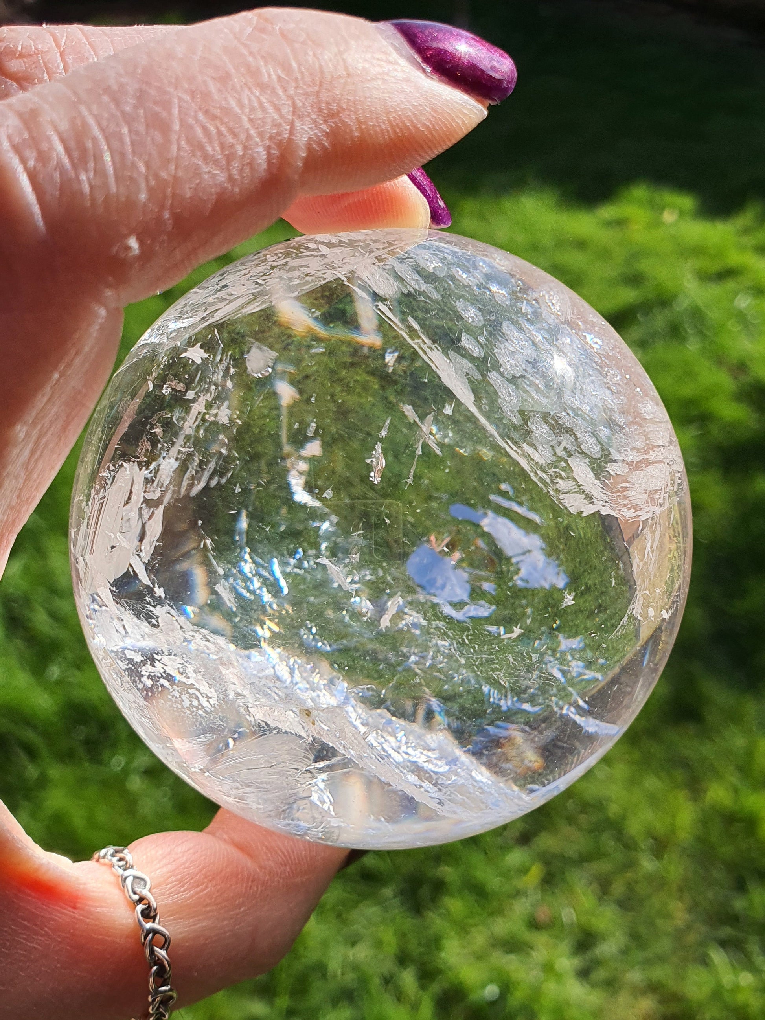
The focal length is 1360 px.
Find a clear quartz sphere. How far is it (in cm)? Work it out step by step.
Position in the image: (383, 535)
Endpoints: (87, 638), (673, 434)
Apparent size = √((673 - 87)² + (638 - 434)²) = 620 px
Physical size ≈ 6.6 cm
Depth = focal length · physical size / apparent size = 1360 · 6.6 / 620 = 14.5 cm
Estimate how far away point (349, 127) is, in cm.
14.5
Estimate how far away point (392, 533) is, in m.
0.141
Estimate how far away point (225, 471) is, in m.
0.142
